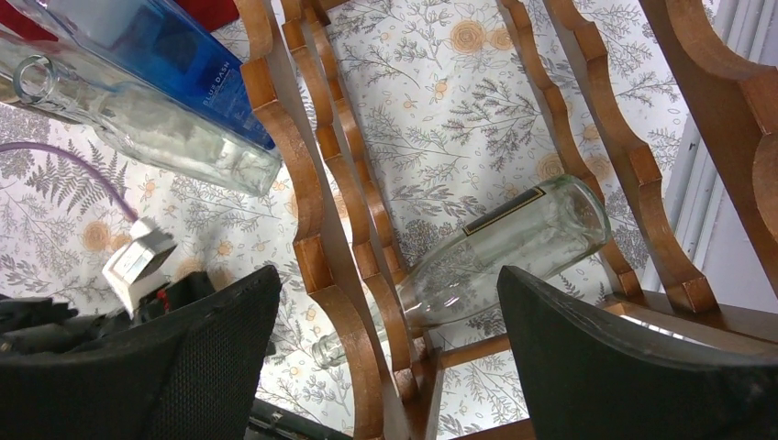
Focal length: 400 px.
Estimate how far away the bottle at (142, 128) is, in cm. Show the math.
Physical span ≈ 5.6 cm
Edges: (129, 156), (160, 94)
Span in pixels = √((160 − 129)² + (156 − 94)²) = 69 px
Depth = focal length × physical span ÷ span in pixels = 400 × 5.6 ÷ 69 = 32.5 cm
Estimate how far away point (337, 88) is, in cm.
43.7
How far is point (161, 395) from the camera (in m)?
0.073
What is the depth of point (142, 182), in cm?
50.7
